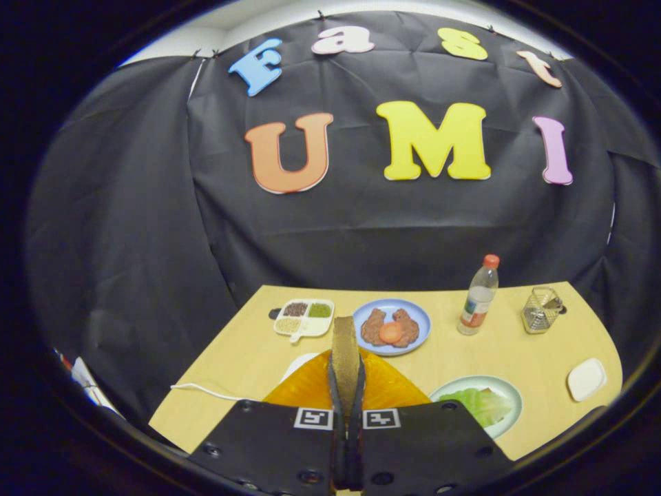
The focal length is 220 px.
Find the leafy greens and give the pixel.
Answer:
(481,406)

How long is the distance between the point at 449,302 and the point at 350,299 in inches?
12.18

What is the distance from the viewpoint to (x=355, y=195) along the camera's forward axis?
28.23 inches

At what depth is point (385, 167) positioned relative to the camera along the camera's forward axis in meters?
0.661

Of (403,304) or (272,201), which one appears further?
(272,201)

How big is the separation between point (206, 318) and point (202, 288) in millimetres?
156

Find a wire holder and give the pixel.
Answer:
(541,310)

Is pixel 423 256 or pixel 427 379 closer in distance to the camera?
pixel 427 379

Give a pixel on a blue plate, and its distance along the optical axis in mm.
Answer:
[417,318], 521 mm

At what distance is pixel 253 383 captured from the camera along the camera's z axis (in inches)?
15.39

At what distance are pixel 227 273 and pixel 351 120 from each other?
853 millimetres

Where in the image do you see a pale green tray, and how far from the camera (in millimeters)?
(507,388), 224 millimeters

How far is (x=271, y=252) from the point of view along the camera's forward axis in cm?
84.2

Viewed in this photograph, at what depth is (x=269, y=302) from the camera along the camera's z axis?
0.717 metres

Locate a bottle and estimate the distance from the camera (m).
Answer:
(478, 295), 0.389 m

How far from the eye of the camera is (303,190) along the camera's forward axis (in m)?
0.743

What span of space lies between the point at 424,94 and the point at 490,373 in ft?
3.009

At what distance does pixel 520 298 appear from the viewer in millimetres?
489

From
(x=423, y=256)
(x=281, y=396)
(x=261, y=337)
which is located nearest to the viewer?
(x=281, y=396)

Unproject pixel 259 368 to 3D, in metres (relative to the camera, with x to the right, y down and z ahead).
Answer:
(-0.178, 0.327, 0.439)

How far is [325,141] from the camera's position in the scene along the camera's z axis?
0.666 m

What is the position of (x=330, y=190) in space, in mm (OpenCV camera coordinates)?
(-2, -222, 726)
